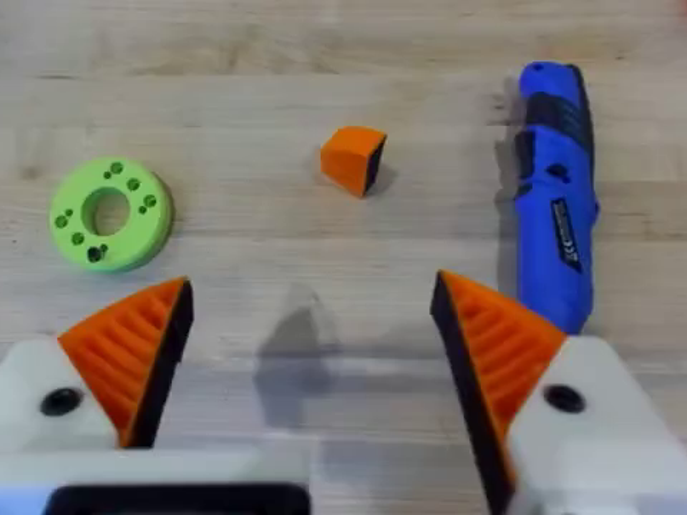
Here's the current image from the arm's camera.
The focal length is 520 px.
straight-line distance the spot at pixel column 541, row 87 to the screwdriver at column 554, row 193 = 84 mm
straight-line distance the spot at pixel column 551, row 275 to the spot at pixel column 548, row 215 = 42 mm
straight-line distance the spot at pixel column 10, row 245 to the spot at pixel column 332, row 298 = 257 mm
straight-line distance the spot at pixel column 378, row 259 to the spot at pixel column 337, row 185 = 67 mm
